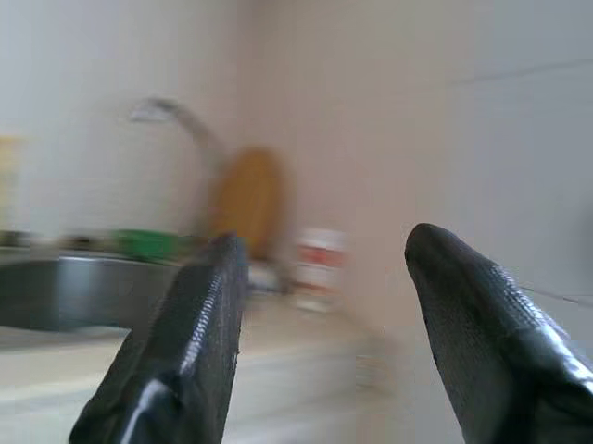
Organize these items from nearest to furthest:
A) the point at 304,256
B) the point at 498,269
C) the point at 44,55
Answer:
the point at 498,269
the point at 304,256
the point at 44,55

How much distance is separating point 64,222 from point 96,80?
12.32 inches

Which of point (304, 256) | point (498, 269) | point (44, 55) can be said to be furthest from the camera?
point (44, 55)

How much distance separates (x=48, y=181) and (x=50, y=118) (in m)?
0.131

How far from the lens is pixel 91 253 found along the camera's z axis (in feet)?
2.510

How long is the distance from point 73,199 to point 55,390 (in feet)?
2.007

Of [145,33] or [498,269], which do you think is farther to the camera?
[145,33]

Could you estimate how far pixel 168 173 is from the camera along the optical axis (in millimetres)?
896

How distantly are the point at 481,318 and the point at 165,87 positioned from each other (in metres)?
0.927

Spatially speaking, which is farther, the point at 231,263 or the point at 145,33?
the point at 145,33

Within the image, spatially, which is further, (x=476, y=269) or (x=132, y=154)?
(x=132, y=154)

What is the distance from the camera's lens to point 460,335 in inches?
2.78

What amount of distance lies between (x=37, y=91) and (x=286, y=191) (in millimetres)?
552

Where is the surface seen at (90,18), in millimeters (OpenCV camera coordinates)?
(-435, -421, 793)

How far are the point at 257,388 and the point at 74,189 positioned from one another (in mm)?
634

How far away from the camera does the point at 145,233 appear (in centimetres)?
86.5

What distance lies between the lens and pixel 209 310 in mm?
64

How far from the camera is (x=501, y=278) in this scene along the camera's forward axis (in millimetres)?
68

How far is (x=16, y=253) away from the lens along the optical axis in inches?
27.59

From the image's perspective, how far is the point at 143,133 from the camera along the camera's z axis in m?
0.855

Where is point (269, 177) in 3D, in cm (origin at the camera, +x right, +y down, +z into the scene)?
(-5.8, -8.8, 81.9)

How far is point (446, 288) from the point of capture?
7.7 cm

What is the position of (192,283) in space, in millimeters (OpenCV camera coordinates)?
(-19, 12, 69)
